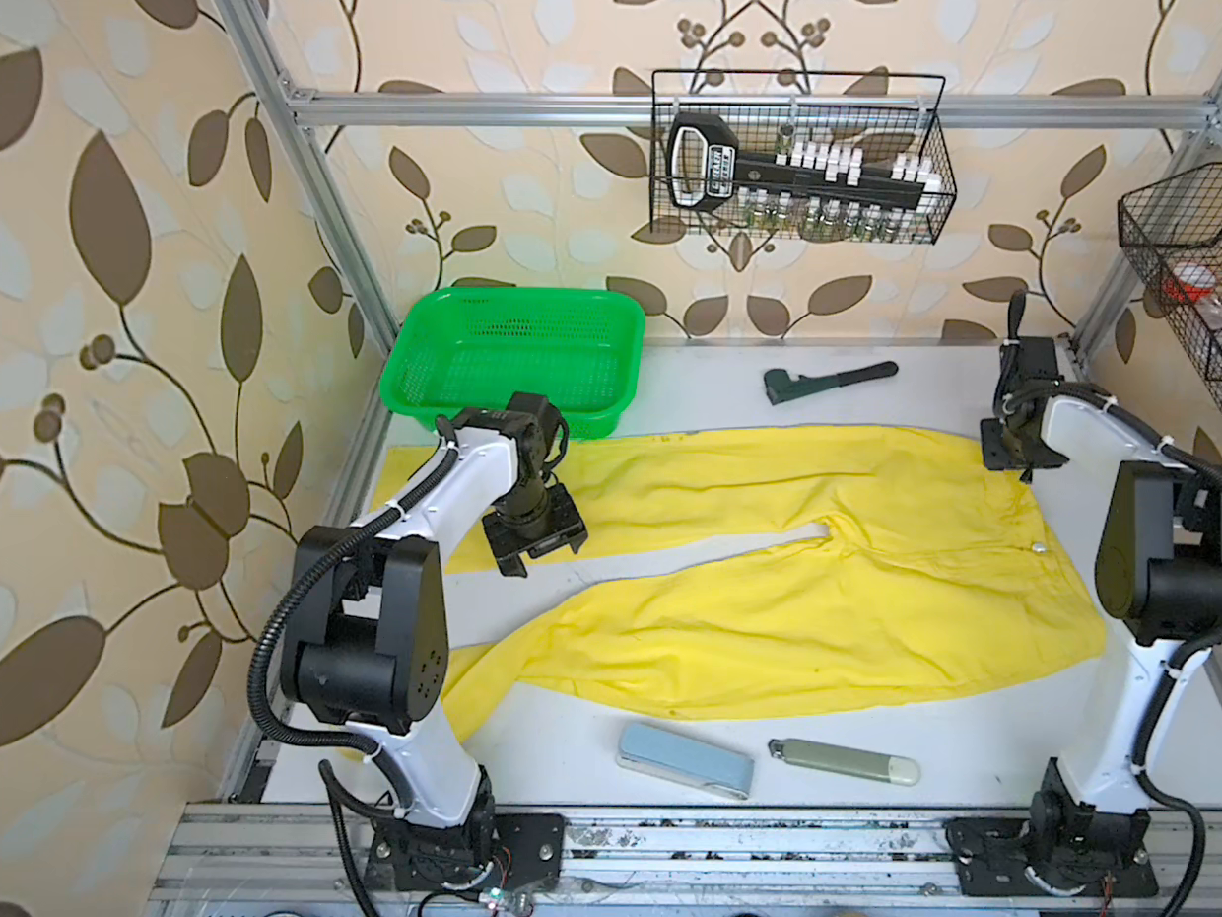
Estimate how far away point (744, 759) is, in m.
0.79
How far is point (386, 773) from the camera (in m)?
0.55
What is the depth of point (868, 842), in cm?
76.9
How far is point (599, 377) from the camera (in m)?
1.19
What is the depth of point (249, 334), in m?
0.91
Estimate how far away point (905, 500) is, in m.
1.03
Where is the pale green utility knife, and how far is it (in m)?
(902, 770), 0.799 m
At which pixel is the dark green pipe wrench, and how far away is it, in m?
(780, 386), 1.160 m
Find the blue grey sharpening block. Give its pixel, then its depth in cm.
(647, 745), 78.4 cm
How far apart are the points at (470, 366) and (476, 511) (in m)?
0.64
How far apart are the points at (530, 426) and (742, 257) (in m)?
0.55
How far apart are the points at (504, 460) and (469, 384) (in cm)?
56.9
